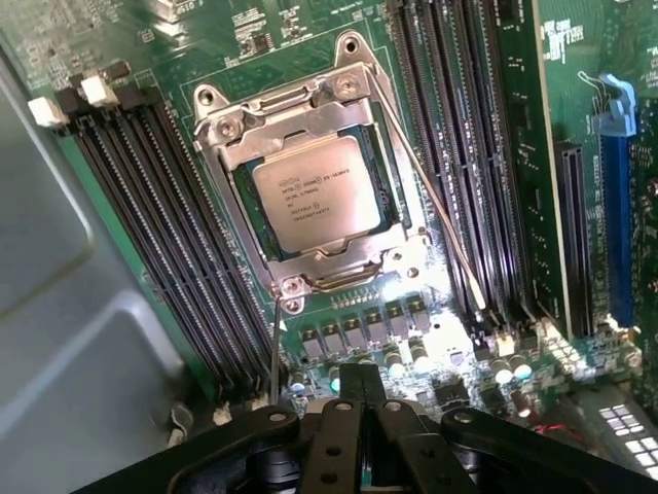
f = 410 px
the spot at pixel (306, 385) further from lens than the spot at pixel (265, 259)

yes

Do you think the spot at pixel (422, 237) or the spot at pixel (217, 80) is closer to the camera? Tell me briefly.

Pretty sure it's the spot at pixel (217, 80).

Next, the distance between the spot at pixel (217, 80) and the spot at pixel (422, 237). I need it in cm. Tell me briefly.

Straight line: 10.1 cm.

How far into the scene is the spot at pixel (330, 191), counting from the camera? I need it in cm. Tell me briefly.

The depth is 15.8 cm.

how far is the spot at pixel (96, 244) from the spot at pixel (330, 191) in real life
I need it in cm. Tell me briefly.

10.0 cm

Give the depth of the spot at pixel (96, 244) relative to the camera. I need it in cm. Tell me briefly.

The spot at pixel (96, 244) sits about 16.8 cm away.

